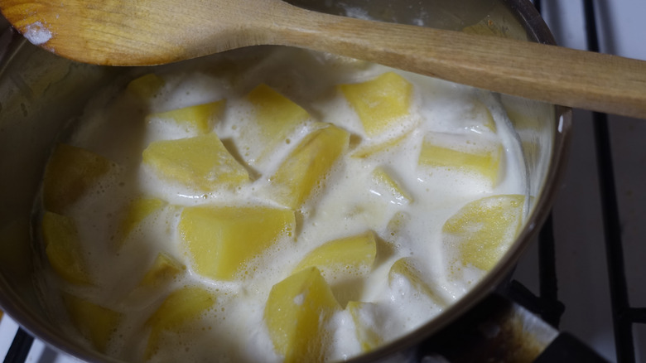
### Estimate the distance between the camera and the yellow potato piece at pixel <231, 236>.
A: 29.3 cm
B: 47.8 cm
A: 29.3 cm

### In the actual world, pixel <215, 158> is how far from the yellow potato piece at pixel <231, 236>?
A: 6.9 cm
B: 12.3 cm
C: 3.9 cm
C: 3.9 cm

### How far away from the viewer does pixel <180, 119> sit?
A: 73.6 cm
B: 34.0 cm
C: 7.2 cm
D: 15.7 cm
B: 34.0 cm

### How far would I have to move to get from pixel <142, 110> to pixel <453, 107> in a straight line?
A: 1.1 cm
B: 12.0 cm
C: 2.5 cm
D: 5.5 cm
B: 12.0 cm

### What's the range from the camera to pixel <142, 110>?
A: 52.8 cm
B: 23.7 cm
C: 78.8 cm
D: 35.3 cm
D: 35.3 cm

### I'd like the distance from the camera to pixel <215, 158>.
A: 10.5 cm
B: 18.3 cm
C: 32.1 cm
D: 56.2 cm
C: 32.1 cm

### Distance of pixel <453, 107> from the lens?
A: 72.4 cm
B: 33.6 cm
B: 33.6 cm

